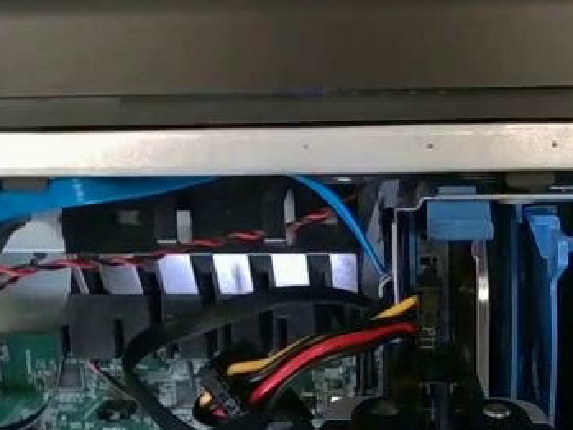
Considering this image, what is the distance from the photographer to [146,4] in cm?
15.1

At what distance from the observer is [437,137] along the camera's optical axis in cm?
14.3

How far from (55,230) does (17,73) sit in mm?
96

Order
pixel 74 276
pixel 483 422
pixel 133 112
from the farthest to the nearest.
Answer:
pixel 74 276 → pixel 133 112 → pixel 483 422

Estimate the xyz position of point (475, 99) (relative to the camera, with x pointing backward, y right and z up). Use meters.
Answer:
(-0.140, 0.042, 0.026)

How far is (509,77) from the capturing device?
0.448ft

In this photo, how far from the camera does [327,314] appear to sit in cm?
24.0

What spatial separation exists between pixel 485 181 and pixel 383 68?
4.3cm

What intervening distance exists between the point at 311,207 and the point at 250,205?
20 millimetres

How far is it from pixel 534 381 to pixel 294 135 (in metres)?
0.116

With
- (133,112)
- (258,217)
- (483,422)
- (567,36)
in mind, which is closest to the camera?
(483,422)

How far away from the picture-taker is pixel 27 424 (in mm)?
351

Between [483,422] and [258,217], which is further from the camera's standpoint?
[258,217]

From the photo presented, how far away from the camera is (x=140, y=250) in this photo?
235 mm

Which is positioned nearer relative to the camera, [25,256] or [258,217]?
[258,217]

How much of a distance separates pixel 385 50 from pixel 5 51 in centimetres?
8.8

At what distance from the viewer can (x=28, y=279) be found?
354mm

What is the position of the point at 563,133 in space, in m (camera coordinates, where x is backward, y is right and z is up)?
(-0.137, 0.062, 0.018)

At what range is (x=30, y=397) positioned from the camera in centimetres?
35.4

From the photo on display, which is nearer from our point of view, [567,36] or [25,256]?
[567,36]

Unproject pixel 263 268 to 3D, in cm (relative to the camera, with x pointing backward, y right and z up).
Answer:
(-23.5, -0.7, -1.9)

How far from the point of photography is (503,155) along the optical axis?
0.141 meters

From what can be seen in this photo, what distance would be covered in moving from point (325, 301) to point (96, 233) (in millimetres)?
84
